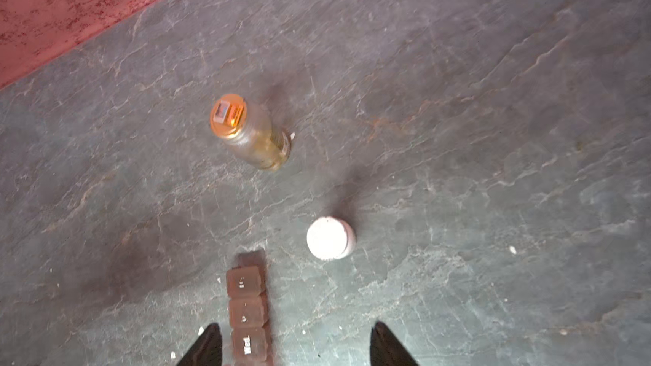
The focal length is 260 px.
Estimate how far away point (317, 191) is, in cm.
28.4
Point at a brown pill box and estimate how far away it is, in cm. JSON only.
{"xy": [244, 280], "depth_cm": 27.1}
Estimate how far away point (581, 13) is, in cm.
23.1
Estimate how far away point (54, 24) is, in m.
0.456
